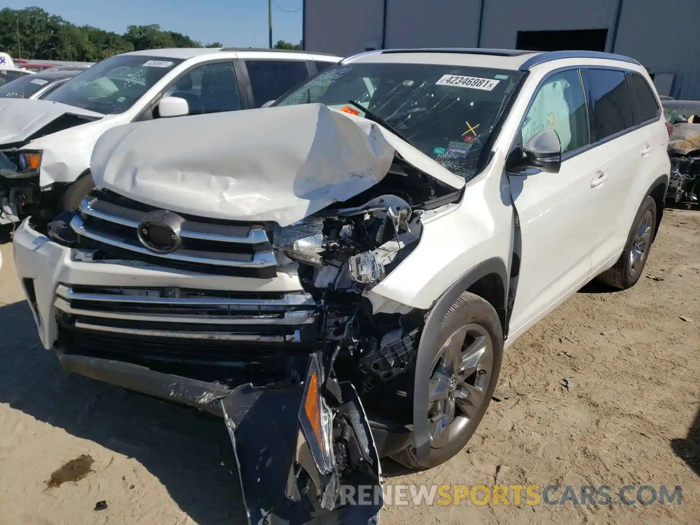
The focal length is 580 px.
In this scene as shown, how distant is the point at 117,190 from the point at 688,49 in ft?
75.1

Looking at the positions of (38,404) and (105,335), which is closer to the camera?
(105,335)

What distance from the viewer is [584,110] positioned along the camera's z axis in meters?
3.74

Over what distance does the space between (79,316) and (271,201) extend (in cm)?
107

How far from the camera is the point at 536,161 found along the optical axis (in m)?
2.88

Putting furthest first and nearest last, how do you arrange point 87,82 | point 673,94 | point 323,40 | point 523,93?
point 323,40, point 673,94, point 87,82, point 523,93

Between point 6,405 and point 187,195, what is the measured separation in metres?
1.77

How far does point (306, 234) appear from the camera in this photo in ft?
7.95

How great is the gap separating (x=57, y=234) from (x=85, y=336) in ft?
1.66

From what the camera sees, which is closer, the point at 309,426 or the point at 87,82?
the point at 309,426

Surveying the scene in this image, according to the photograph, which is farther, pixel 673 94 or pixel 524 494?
pixel 673 94

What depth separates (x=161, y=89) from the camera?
584 centimetres

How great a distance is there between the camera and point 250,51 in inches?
260

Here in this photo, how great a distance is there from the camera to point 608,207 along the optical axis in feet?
12.9

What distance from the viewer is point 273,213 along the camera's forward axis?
236cm

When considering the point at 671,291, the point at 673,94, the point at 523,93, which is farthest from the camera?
the point at 673,94

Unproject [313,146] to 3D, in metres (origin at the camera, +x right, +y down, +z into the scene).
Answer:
(-0.16, -0.51, 2.55)

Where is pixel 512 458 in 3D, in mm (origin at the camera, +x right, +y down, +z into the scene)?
(823, 997, 2947)

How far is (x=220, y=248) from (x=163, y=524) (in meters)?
1.19

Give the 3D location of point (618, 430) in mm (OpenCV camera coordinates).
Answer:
(1484, 929, 3203)

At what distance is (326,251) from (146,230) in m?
0.77

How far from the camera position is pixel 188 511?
8.24ft

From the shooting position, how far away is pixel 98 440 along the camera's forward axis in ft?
9.67
